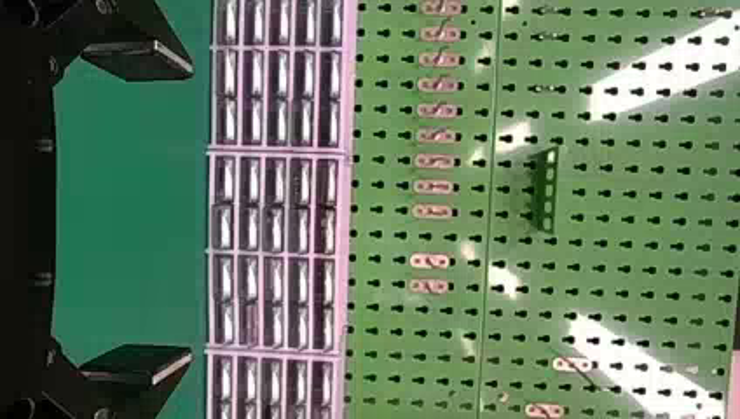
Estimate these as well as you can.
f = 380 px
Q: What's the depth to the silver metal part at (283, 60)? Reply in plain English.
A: Somewhere near 0.596 m.
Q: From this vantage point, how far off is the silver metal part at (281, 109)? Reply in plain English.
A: I'd estimate 0.598 m.
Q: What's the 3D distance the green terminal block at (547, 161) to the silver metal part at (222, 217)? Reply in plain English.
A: approx 0.588 m
